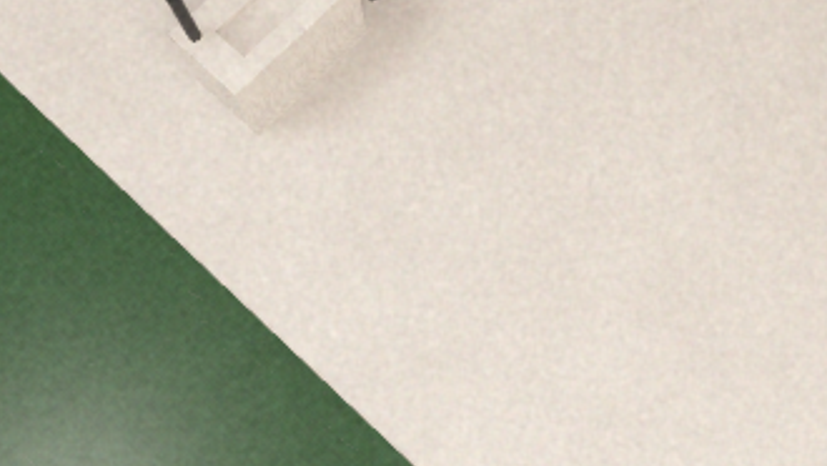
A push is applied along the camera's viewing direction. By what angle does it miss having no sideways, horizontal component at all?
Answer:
Approx. 17°
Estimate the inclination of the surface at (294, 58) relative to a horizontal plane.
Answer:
Approx. 89°
